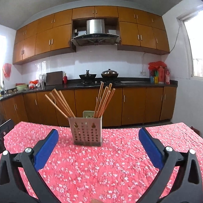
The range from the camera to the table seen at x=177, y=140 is 0.35 m.
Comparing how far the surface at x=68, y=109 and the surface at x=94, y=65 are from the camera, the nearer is the surface at x=68, y=109.
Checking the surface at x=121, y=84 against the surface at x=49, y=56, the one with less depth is the surface at x=121, y=84.
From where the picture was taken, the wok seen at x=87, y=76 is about 1.54 m away.
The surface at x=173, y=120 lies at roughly 1.58 m from the camera.
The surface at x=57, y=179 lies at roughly 0.21 m from the camera.
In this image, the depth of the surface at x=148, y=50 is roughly 1.65 m.
